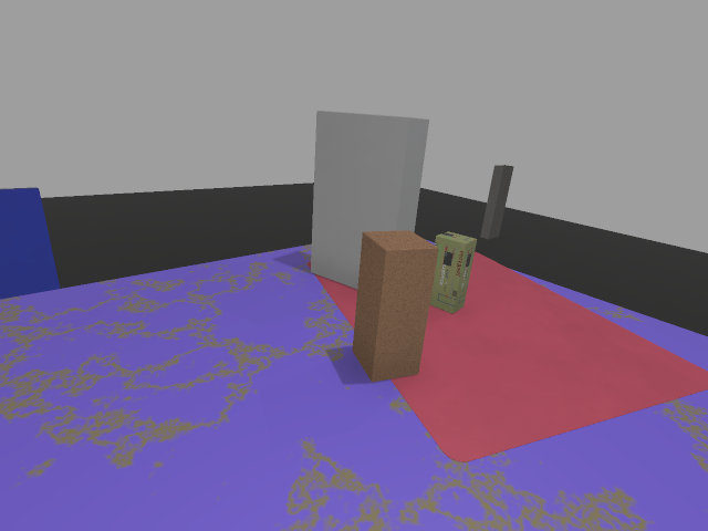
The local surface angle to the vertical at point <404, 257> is 0°.
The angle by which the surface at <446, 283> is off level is 90°.
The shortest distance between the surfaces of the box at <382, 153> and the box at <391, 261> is 101 mm.
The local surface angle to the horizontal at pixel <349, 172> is 90°.
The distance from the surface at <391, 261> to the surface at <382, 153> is 189 mm.
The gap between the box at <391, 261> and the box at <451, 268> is 108 mm.
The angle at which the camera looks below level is 21°.
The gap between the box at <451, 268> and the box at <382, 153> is 38 mm.
